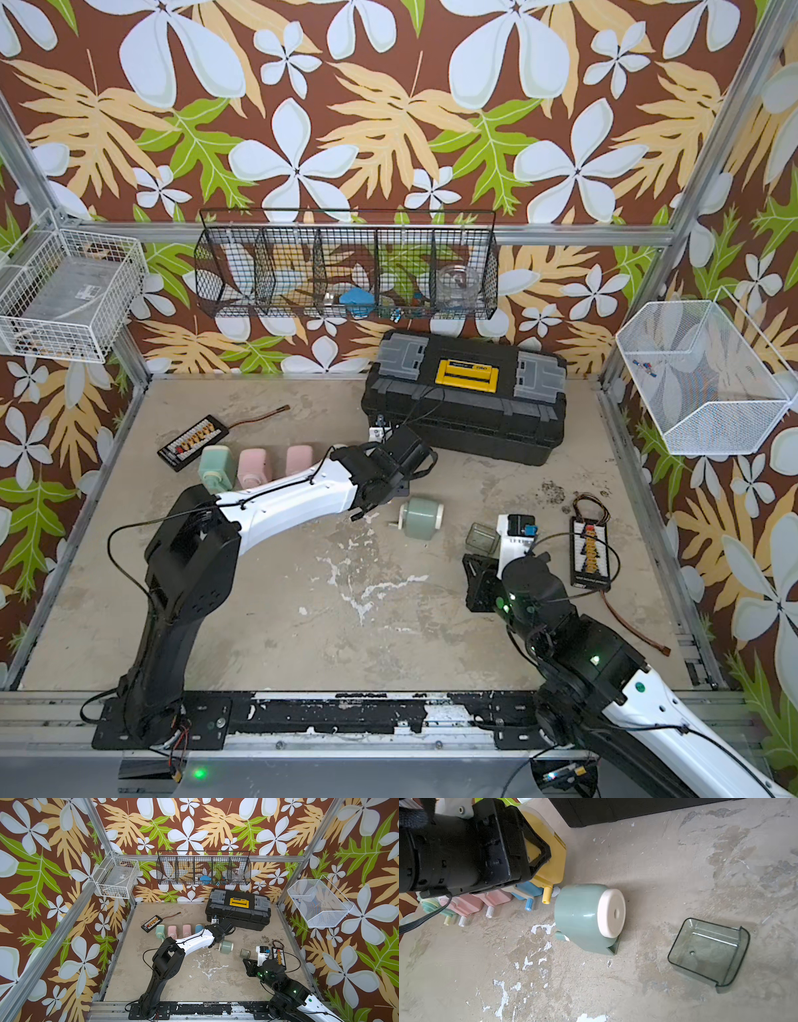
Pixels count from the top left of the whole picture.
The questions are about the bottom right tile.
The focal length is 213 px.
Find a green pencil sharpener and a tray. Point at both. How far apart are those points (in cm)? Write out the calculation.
Green pencil sharpener: at (585, 918), depth ≈ 21.7 cm
Tray: at (708, 951), depth ≈ 22.2 cm
Gap across the image ≈ 13.3 cm
Depth gap = 22.2 - 21.7 = 0.5 cm
Distance = √(gap across the image² + depth gap²) = √(13.3² + 0.5²) = 13.3 cm
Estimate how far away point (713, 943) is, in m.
0.224
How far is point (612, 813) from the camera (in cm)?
35.9
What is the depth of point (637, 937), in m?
0.268
